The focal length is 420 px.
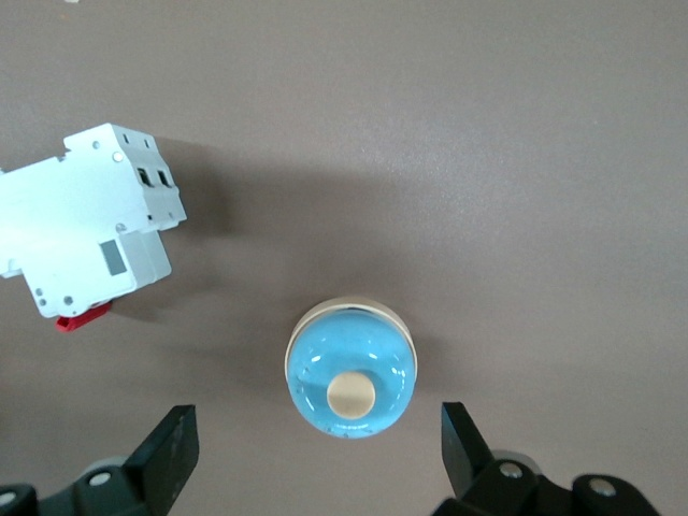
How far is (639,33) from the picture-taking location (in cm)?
18.4

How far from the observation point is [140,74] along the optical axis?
190 mm

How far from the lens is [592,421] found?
21.3cm

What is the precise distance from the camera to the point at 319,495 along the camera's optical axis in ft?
0.731

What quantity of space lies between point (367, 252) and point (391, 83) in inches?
3.09

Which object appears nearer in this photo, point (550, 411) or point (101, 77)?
point (101, 77)

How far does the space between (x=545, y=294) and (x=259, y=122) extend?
16.0 centimetres

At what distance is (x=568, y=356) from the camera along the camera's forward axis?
0.682 ft

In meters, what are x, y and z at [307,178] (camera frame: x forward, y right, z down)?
(0.196, -0.018, -0.038)

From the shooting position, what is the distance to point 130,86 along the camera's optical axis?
191mm

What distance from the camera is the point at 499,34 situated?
0.606ft

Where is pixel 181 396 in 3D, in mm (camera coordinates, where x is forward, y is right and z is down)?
(215, -86, 71)

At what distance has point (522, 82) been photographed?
0.188 m

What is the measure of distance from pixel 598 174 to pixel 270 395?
0.193 metres

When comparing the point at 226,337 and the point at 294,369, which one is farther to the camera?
the point at 226,337

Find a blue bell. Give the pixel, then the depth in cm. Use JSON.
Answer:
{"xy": [349, 381], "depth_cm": 17.1}

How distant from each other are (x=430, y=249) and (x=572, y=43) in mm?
112

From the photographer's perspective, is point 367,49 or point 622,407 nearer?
point 367,49
